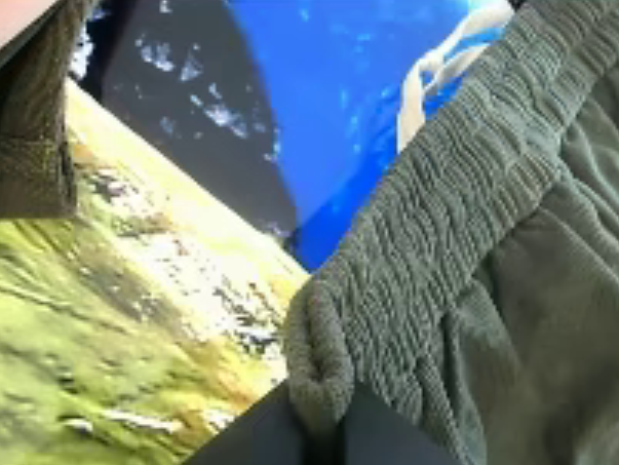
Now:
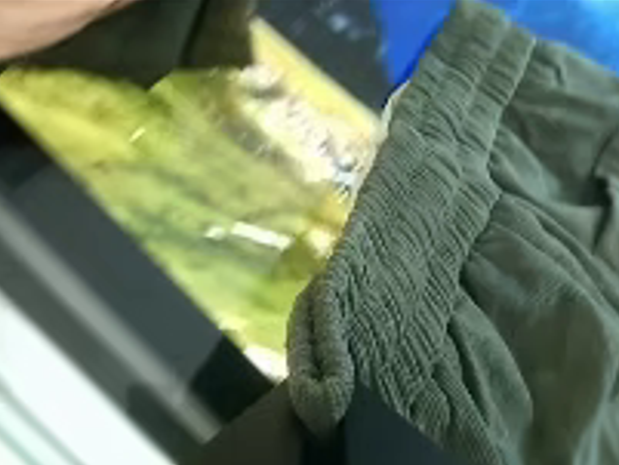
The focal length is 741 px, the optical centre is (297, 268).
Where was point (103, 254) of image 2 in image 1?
out of view
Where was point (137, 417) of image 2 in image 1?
out of view
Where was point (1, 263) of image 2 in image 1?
out of view
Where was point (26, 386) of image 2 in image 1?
out of view
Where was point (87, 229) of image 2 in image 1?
out of view
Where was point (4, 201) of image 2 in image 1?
out of view
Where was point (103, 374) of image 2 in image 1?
out of view
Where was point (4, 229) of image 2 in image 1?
out of view
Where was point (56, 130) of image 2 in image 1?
out of view
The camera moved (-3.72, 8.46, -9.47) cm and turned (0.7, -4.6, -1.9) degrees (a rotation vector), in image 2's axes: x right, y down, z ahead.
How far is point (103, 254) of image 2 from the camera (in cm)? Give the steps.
Match in image 1: out of view, so can't triangulate
Depth ~ 40.0 cm
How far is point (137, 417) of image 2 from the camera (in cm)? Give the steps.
Match in image 1: out of view, so can't triangulate
Depth ~ 38.5 cm
